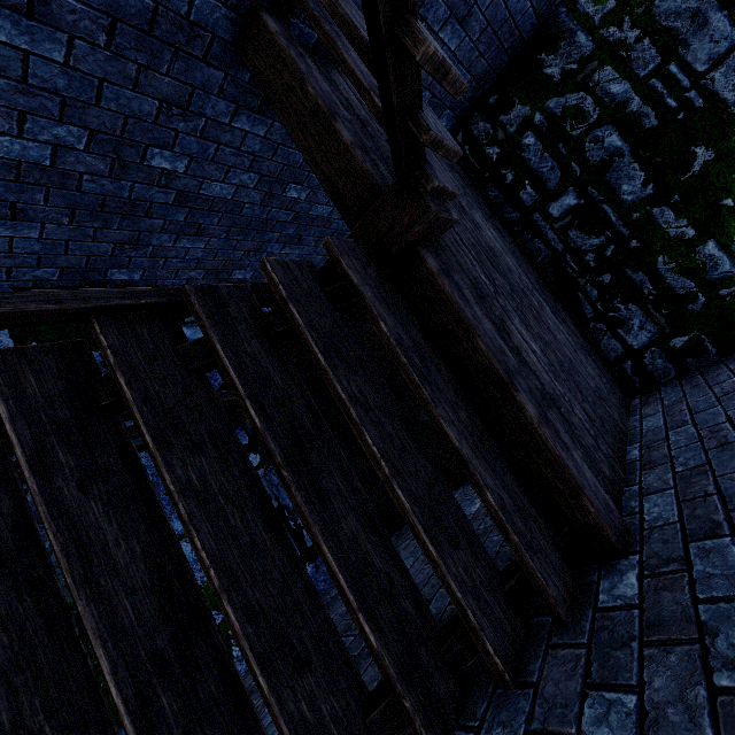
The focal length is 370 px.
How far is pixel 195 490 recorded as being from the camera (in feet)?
4.75

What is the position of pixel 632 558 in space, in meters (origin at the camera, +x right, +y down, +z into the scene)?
(1.28, 0.92, 1.78)

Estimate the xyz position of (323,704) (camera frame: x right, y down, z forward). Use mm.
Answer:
(-164, 1249, 1361)

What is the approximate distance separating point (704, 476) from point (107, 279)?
208 inches

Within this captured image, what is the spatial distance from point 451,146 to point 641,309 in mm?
3552

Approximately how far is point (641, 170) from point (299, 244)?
4.10 meters

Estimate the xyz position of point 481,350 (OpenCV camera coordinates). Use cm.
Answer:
(63, -9, 201)

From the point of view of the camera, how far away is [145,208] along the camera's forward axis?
3.42 meters

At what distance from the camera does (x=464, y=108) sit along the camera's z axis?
4.58 meters

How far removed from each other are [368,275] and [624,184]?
362 cm

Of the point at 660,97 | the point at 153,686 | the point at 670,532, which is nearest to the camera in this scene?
the point at 153,686

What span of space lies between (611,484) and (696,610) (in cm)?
104

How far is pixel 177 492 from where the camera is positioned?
141 centimetres

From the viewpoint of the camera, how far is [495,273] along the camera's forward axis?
3098mm

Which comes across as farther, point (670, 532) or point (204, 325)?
point (670, 532)

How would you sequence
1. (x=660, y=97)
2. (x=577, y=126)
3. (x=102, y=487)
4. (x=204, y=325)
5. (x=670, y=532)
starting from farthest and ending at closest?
(x=577, y=126), (x=660, y=97), (x=670, y=532), (x=204, y=325), (x=102, y=487)

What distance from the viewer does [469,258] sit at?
2811 millimetres

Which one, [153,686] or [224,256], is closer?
[153,686]

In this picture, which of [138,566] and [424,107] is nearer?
[138,566]

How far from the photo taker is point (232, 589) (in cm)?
136

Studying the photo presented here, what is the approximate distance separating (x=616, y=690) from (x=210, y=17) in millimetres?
4043

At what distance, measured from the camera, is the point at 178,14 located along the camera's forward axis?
2314mm

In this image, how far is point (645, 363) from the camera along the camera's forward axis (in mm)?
4109
